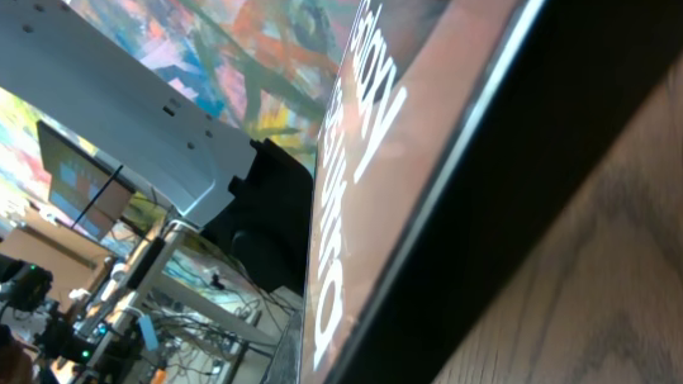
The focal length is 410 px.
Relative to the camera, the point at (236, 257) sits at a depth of 305 mm.
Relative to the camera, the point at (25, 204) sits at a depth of 2962 mm.
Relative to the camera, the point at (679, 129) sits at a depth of 253 mm.
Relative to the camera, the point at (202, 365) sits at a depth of 2699 mm.
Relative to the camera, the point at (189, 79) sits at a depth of 1161 mm.
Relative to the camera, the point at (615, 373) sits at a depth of 203 mm.
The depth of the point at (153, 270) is 1343 mm.
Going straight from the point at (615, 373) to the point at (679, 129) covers 149 mm.
